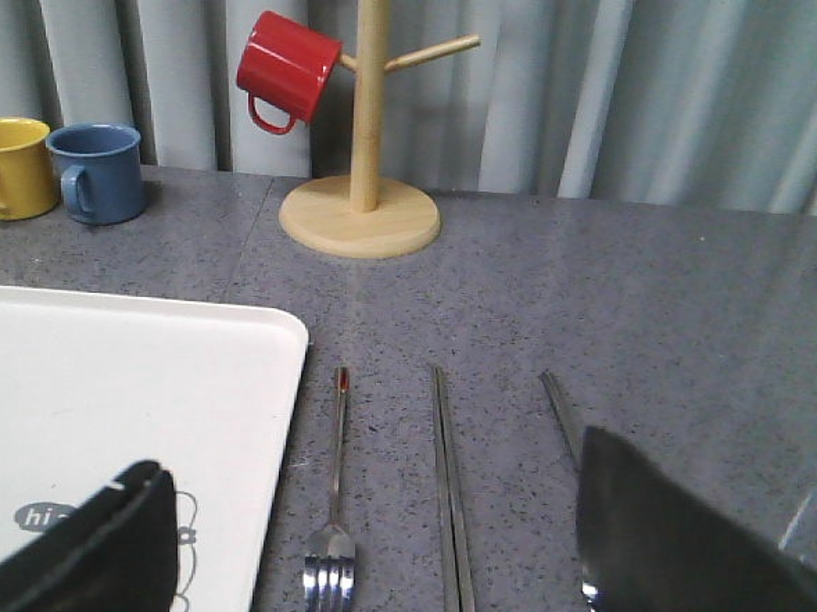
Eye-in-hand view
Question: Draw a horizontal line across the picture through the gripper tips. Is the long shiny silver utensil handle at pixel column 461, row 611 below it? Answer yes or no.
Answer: yes

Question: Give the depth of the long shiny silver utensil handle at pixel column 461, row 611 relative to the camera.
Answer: approx. 317 mm

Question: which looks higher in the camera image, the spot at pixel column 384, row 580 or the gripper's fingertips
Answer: the gripper's fingertips

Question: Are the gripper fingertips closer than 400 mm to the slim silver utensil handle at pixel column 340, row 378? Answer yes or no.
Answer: yes

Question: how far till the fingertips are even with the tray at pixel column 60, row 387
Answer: approx. 280 mm

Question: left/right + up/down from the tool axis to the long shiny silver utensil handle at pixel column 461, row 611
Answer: right by 38 mm and down by 167 mm

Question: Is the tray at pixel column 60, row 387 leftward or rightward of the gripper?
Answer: left

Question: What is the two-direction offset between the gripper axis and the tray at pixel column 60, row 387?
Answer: left by 194 mm and down by 118 mm

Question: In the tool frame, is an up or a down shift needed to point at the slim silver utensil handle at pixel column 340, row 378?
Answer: down

